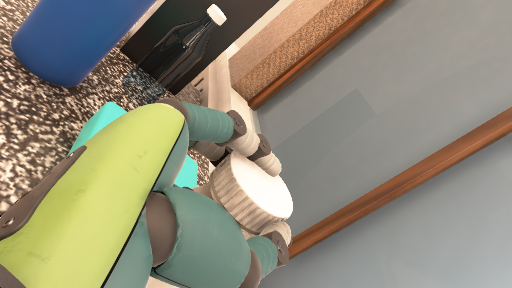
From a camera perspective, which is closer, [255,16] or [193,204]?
[193,204]

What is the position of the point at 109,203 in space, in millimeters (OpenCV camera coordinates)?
(-37, 15, 84)

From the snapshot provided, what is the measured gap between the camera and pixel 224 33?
0.73 m

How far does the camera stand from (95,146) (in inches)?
4.08

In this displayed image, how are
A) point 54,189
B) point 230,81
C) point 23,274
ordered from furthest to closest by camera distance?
point 230,81 → point 54,189 → point 23,274

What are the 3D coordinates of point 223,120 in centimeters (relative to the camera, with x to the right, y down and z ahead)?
(-1.6, -1.2, 16.7)

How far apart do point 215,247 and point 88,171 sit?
0.04 meters

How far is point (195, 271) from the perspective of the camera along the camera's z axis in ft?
0.33

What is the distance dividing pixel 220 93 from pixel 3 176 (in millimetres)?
642

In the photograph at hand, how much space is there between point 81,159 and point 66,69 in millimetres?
467

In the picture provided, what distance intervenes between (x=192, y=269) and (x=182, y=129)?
0.170 feet

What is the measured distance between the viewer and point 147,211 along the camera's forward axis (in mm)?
93

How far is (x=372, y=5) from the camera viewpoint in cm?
82.6

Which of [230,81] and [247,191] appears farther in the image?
[230,81]

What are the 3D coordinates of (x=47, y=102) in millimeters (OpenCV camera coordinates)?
(-302, -60, 476)

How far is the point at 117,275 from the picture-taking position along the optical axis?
0.07m

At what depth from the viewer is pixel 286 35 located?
2.922ft

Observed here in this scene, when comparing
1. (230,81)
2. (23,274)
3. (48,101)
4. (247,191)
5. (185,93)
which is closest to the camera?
(23,274)

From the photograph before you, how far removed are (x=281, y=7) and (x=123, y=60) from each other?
0.88 meters

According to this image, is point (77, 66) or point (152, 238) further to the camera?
point (77, 66)

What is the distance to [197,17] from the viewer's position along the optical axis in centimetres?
70.2

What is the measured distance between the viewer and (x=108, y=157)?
96mm

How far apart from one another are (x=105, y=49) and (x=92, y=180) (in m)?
0.47
